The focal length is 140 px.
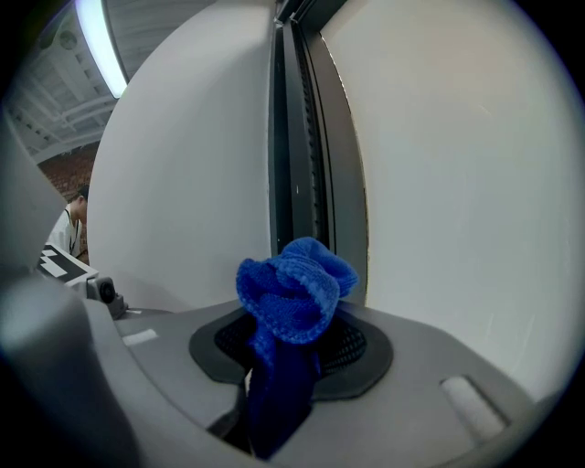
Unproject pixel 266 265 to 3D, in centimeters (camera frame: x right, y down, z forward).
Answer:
(-1.6, 2.0, 8.1)

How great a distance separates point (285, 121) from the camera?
16.1 centimetres

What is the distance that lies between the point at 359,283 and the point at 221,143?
260mm

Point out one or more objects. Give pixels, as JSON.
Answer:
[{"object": "cloth", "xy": [292, 291]}]

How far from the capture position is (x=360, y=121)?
0.14 metres

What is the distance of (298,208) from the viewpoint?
135 mm

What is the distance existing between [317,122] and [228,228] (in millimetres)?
166

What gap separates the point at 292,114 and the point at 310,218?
0.13 m

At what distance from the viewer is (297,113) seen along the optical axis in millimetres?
128

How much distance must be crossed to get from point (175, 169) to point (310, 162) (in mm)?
170

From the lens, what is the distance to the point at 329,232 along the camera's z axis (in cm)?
12.6

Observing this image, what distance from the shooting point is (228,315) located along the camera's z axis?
0.07m

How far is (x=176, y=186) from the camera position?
14.1 cm

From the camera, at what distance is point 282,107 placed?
16.0cm

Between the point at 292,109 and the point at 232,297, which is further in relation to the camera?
the point at 232,297

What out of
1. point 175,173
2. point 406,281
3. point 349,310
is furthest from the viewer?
point 175,173

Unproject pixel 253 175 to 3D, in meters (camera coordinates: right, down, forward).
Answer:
(-0.056, -0.081, 0.186)

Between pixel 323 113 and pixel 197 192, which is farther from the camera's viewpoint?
pixel 197 192
